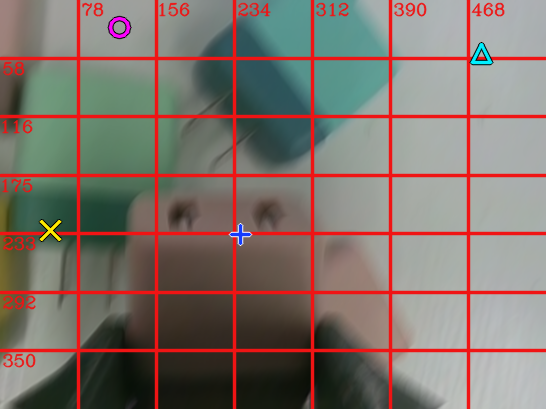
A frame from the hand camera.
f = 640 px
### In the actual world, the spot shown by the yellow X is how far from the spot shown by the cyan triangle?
Roughly 6.2 inches.

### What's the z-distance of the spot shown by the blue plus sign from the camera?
Roughly 4.9 inches.

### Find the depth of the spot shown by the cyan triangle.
Roughly 9.0 inches.

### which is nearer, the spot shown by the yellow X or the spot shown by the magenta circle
The spot shown by the yellow X.

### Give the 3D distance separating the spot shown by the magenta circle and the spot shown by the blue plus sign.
Roughly 3.9 inches.

